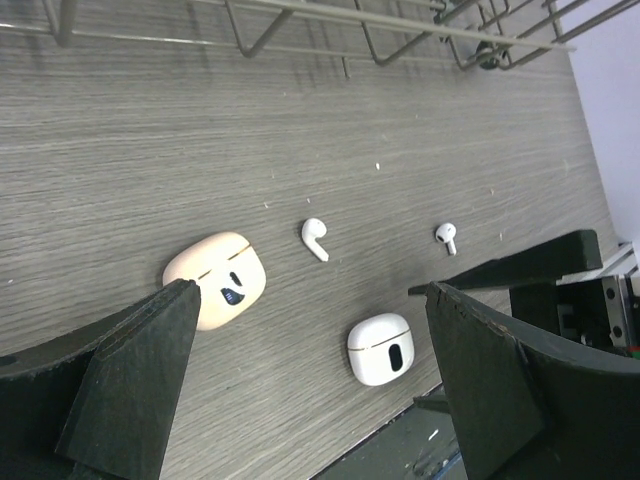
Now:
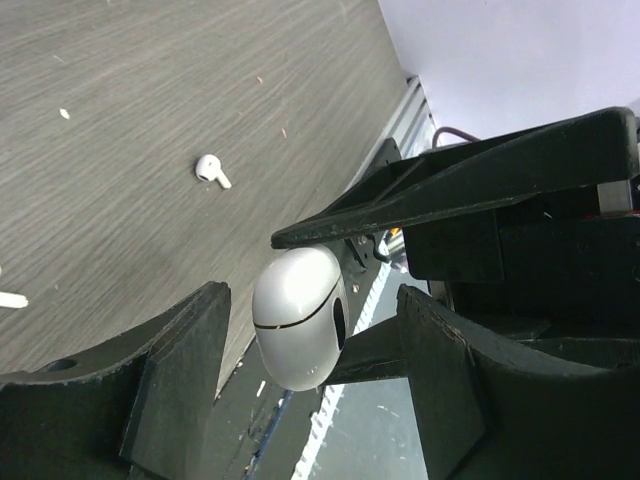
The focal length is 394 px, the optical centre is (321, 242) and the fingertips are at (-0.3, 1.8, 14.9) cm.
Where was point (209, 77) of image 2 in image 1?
[459, 177]
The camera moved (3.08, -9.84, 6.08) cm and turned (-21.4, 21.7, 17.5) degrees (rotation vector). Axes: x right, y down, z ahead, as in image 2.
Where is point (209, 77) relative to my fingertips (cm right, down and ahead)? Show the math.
In image 1: (459, 177)
Lens distortion: small
With the camera's turn undone = (459, 177) rotated by (21.4, -21.7, -17.5) degrees = (261, -5)
Shift in y = -5 - 77 = -82 px
Pixels from centre = -5 - 242 = -247 px
Depth = (focal length × move down - pixels from centre × move ahead) / shift = (394 × (-9.84) - (-247) × 6.08) / (-82) = (-3876.96 - (-1501.76)) / (-82) = -2375.2 / (-82) = 29.0 cm
Right of the camera = (x - centre x) × depth / focal length = (209 - 321) × 29.0 / 394 = -8.2 cm
Down from the camera = (y - centre y) × depth / focal length = (77 - 242) × 29.0 / 394 = -12.1 cm
Offset = (right, down, depth) - fingertips = (-8.2, -12.1, 29.0) - (-0.3, 1.8, 14.9) = (-7.9, -13.9, 14.1) cm
Would closing now pinch that exact spot? no
